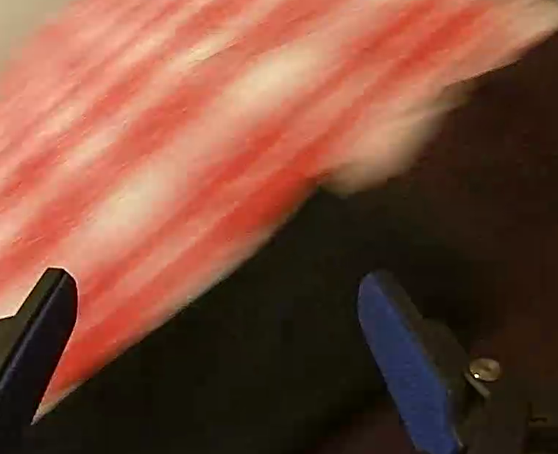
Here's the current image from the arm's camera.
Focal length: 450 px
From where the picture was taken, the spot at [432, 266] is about 20 centimeters away.
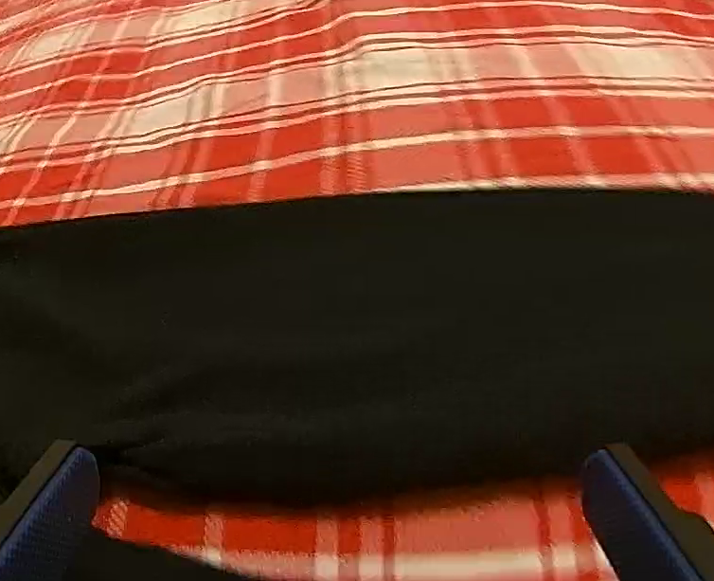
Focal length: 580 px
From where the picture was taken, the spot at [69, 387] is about 22 centimeters away.
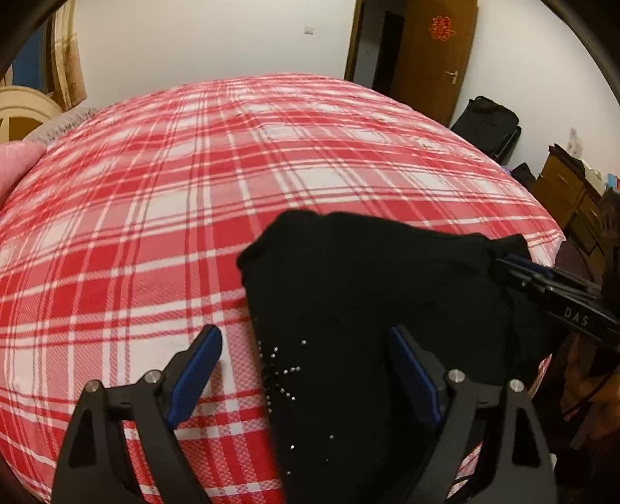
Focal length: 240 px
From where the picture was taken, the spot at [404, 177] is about 28 centimeters away.
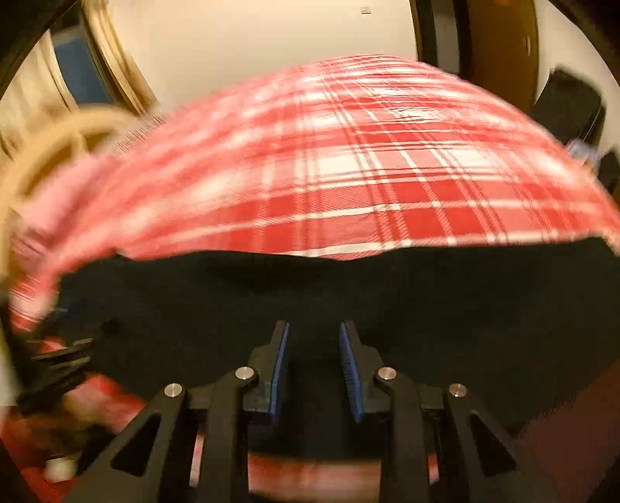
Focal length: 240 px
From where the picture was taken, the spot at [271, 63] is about 142 centimeters away.
